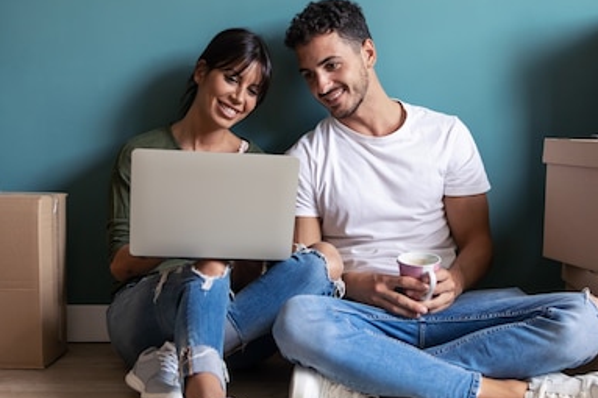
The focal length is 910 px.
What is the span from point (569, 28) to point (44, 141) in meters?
1.39

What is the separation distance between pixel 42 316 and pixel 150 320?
1.20 ft

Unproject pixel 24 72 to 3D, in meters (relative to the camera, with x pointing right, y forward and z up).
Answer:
(-0.70, 2.34, 0.32)

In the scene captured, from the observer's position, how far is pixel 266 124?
2.40m

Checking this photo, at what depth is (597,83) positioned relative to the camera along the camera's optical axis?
2437 mm

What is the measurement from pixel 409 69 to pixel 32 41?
3.18 ft

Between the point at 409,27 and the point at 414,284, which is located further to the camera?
the point at 409,27

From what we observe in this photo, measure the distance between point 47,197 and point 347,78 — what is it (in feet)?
2.52

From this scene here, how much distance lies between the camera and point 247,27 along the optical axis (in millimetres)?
2359

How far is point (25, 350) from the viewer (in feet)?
7.13

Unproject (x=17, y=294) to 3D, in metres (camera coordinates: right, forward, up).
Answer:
(-0.67, 2.17, -0.23)

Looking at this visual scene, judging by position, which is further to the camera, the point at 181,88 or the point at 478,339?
the point at 181,88

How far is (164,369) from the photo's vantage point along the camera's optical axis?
1.88 m

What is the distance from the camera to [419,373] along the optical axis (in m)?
1.79

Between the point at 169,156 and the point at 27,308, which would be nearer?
the point at 169,156

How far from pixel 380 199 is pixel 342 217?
99 mm

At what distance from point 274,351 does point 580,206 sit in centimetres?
79

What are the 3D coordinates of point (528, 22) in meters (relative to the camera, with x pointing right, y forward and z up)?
(0.60, 2.41, 0.46)

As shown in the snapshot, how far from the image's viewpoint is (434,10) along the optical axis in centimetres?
239

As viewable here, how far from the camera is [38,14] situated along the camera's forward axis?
7.64ft

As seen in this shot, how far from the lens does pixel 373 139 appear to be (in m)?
2.19
